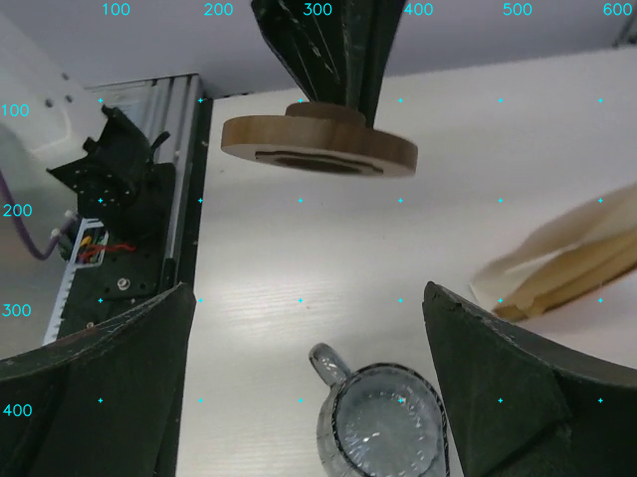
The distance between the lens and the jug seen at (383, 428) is 33.6 cm.
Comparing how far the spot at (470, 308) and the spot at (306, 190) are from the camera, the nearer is the spot at (470, 308).
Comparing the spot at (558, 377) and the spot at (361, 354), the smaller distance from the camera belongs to the spot at (558, 377).
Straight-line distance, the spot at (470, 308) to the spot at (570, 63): 65.0 cm.
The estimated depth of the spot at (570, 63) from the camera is 58.8 cm.
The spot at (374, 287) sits 41.5 cm from the camera.
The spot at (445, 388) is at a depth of 12.5 cm.
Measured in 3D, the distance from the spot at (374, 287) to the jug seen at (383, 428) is 13.8 cm.
